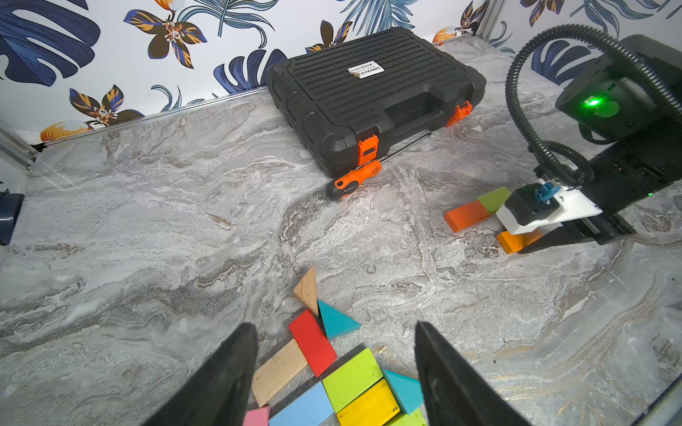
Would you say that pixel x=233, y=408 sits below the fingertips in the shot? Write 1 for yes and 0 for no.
1.
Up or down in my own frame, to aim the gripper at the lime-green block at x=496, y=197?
In the tool frame, the vertical direction toward the lime-green block at x=496, y=197 is down.
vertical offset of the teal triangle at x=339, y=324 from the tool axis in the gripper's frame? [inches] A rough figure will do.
The gripper's vertical error to the teal triangle at x=339, y=324, expressed in its own frame, is 6 inches down.
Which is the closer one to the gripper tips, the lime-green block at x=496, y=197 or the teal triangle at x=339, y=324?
The teal triangle.
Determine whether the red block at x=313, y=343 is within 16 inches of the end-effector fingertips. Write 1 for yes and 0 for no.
1
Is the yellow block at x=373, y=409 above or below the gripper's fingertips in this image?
In the image, the yellow block at x=373, y=409 is below the gripper's fingertips.
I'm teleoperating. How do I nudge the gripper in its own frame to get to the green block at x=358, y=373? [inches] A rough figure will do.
Right by 1 inch, down by 7 inches, forward by 4 inches.
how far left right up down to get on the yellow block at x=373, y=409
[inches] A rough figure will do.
Right by 1 inch, down by 8 inches.
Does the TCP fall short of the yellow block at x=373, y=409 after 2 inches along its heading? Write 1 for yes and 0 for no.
1
